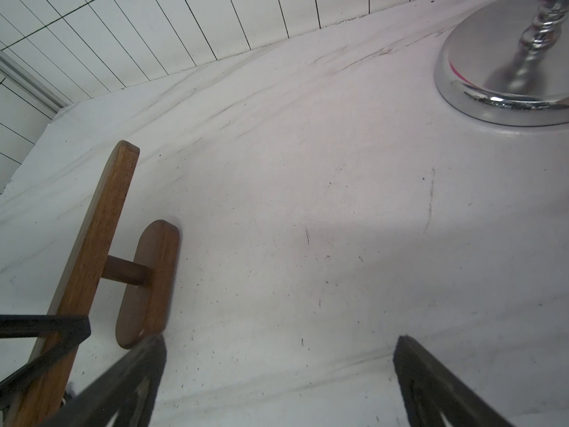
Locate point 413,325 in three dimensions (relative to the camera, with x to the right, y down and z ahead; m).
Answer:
(0.094, 0.077, 0.178)

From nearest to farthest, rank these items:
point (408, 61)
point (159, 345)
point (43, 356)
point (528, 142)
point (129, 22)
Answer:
point (159, 345)
point (43, 356)
point (528, 142)
point (408, 61)
point (129, 22)

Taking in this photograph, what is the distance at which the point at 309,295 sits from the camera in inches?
8.31

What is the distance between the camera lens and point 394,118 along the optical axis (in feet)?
0.858

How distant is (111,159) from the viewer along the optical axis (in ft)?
0.735

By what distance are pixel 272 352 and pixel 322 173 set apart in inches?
6.63

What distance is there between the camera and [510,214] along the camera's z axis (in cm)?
18.9

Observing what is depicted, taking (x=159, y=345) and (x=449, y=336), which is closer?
(x=159, y=345)

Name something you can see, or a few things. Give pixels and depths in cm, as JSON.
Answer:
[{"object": "wooden stand", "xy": [94, 254], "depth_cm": 20.3}]

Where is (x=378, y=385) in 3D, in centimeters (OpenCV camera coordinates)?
(6.6, 11.3, 17.0)

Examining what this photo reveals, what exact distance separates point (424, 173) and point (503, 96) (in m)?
0.087

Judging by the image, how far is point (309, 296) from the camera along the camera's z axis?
0.211 meters

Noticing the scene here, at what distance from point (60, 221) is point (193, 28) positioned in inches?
15.22

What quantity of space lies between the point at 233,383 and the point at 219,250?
4.57 inches

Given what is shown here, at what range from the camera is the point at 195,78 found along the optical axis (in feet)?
1.459

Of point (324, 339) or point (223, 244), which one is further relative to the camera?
point (223, 244)

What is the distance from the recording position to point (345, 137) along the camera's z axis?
10.71 inches

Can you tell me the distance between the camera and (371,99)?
283 millimetres
